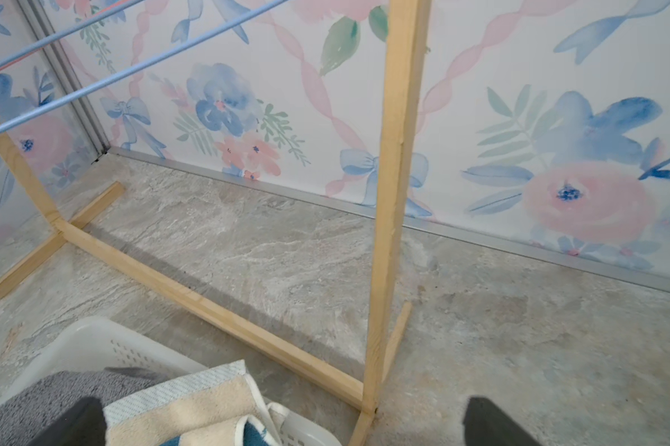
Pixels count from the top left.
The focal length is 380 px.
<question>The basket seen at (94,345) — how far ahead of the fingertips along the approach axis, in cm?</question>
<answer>26.1cm forward.</answer>
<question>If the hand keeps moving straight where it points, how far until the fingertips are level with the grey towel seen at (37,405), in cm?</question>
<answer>About 15.7cm along the axis.</answer>
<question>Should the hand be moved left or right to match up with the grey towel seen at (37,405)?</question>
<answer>Left!</answer>
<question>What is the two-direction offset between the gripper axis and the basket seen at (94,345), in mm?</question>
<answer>To center the basket seen at (94,345) on the tool axis, the gripper moves 231mm to the left and 250mm down.</answer>
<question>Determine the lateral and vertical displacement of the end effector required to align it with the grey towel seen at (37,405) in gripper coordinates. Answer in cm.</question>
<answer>Move the gripper 22.2cm to the left and 20.9cm down.</answer>
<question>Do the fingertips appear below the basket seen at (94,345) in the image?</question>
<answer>Yes.</answer>
